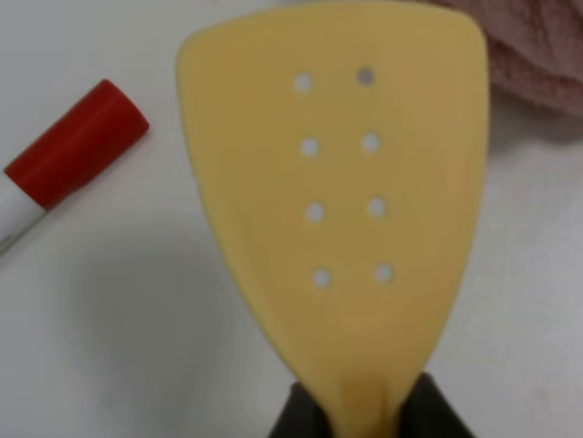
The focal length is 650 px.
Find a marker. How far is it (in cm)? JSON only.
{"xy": [65, 157], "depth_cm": 17.4}
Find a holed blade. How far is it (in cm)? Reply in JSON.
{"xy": [340, 177], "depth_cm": 9.3}
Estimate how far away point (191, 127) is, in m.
0.093
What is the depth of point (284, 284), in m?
0.093
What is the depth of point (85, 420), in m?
0.171
